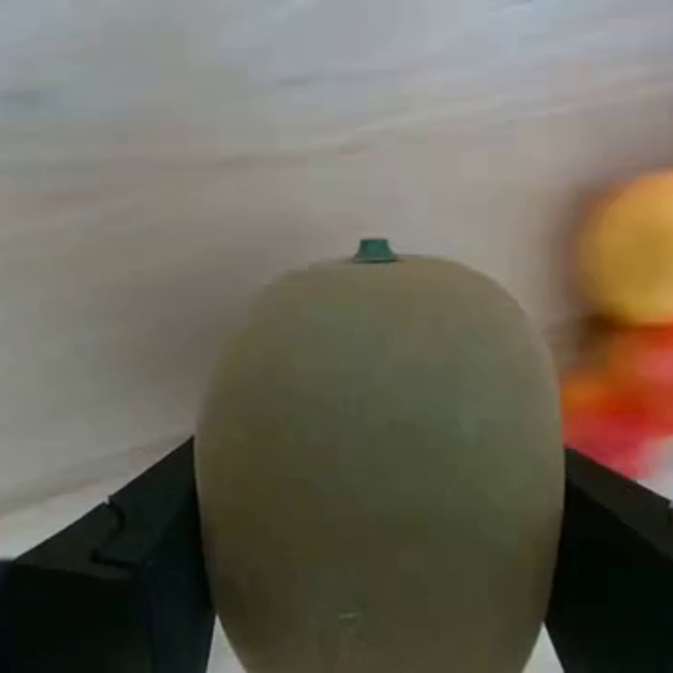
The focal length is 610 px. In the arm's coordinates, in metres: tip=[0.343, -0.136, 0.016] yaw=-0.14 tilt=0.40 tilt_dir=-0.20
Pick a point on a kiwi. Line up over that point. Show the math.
Kiwi: pixel (378, 466)
Going straight down, the gripper lands at: (369, 447)
Error right in the picture ≈ -0.017 m
Error up in the picture ≈ 0.020 m (measured in the arm's xy plane; from this camera angle, the point appears below the landing spot)
Picture right, in the arm's axes = (cos(yaw), sin(yaw)) = (cos(-0.14), sin(-0.14)) = (0.990, -0.140)
Picture up, in the arm's axes = (-sin(yaw), cos(yaw)) = (0.140, 0.990)
Move = error right × picture right + error up × picture up = -0.017 × (0.990, -0.140) + 0.020 × (0.140, 0.990) = (-0.014, 0.022) m
Goal = tip + move = (0.343, -0.136) + (-0.014, 0.022) = (0.329, -0.114) m
Distance to move = √((-0.014)² + 0.022²) = 0.026 m
Lined up to begin with (within 0.02 m)? 0.026 ≥ 0.02, so no
